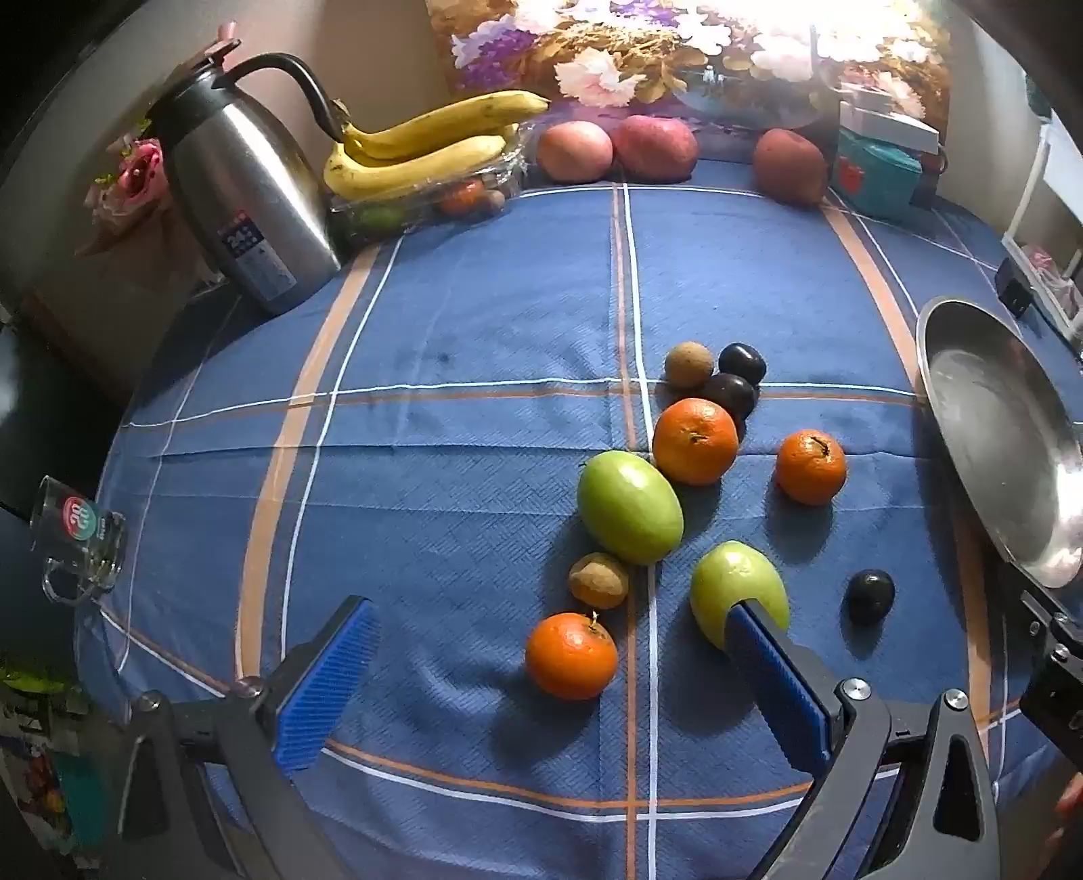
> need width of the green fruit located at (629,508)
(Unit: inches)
2.0 inches
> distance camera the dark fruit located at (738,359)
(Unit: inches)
7.7 inches
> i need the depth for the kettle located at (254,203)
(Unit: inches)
8.6 inches
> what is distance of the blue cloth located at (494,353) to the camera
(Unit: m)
0.243 meters
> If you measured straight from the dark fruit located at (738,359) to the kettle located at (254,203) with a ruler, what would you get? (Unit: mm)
377 millimeters
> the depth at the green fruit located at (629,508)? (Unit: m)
0.158 meters
